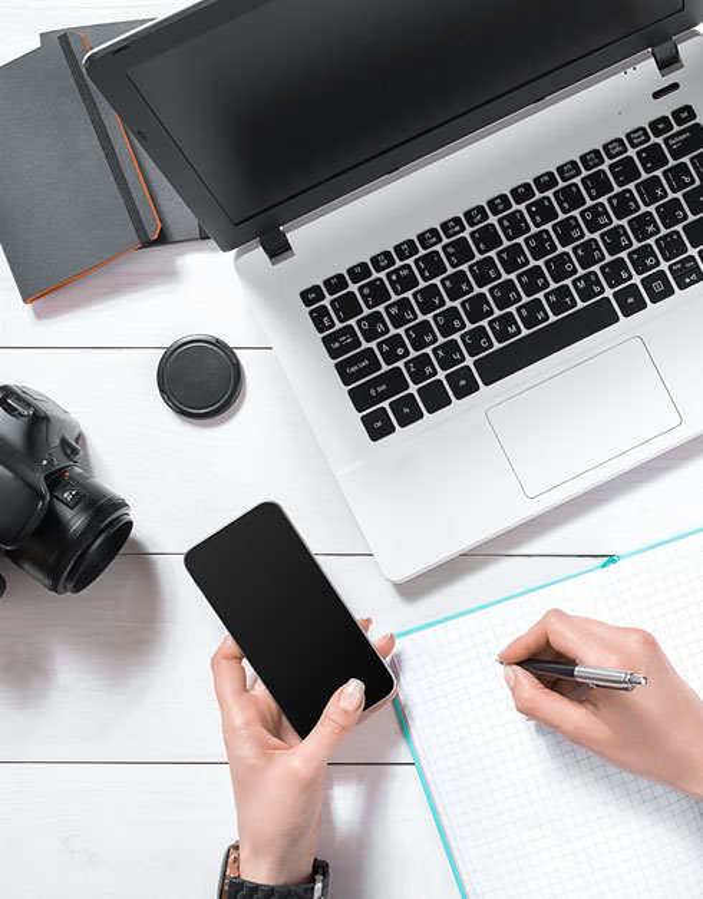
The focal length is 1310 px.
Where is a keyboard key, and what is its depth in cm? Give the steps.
Pixel: (545, 341)
Edges: (478, 374), (614, 307)
Apparent size = sqrt((614 - 478)^2 + (374 - 307)^2) = 152 px
Real size ≈ 9.4 cm
Distance from the camera = focal length * real size / apparent size = 1310 * 9.4 / 152 = 81.0 cm
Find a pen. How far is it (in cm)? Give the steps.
Pixel: (586, 674)
Edges: (498, 660), (646, 684)
Apparent size = sqrt((646 - 498)^2 + (684 - 660)^2) = 150 px
Real size ≈ 8.5 cm
Distance from the camera = focal length * real size / apparent size = 1310 * 8.5 / 150 = 74.2 cm
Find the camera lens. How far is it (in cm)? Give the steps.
Pixel: (75, 534)
Edges: (45, 585), (104, 486)
Apparent size = sqrt((104 - 45)^2 + (585 - 486)^2) = 115 px
Real size ≈ 7.1 cm
Distance from the camera = focal length * real size / apparent size = 1310 * 7.1 / 115 = 80.9 cm
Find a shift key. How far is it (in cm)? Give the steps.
Pixel: (379, 389)
Edges: (352, 402), (405, 377)
Apparent size = sqrt((405 - 352)^2 + (402 - 377)^2) = 59 px
Real size ≈ 3.6 cm
Distance from the camera = focal length * real size / apparent size = 1310 * 3.6 / 59 = 79.9 cm
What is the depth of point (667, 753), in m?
0.78
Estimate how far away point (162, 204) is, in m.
0.87
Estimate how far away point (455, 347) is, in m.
0.81
